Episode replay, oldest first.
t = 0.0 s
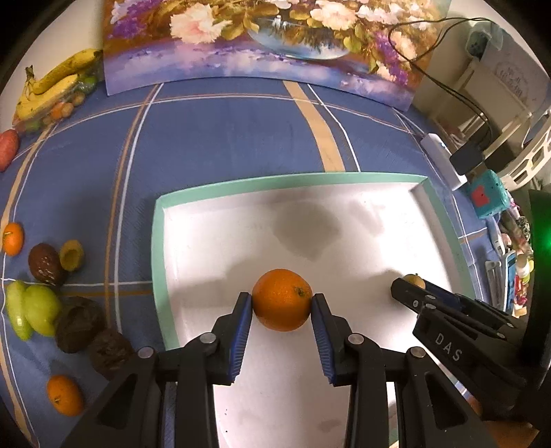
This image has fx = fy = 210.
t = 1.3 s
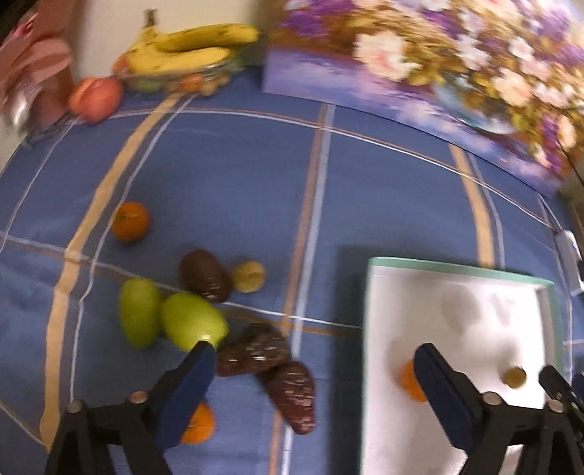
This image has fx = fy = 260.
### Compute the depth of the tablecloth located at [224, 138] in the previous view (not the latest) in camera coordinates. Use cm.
approx. 18.7 cm

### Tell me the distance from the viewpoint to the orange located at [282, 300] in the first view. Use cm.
approx. 10.3 cm

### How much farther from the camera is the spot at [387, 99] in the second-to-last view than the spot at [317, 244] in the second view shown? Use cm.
9.7 cm

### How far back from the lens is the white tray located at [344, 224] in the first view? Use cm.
approx. 18.2 cm

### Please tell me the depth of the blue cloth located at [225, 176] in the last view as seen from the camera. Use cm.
approx. 24.5 cm

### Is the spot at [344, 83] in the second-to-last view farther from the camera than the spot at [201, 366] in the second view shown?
yes

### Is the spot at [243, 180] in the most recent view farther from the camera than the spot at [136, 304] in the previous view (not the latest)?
yes

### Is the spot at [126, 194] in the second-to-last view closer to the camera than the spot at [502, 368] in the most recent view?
yes

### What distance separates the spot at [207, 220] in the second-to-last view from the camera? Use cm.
approx. 15.3 cm

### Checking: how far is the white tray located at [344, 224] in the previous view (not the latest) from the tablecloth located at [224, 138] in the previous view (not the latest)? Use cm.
approx. 14.3 cm

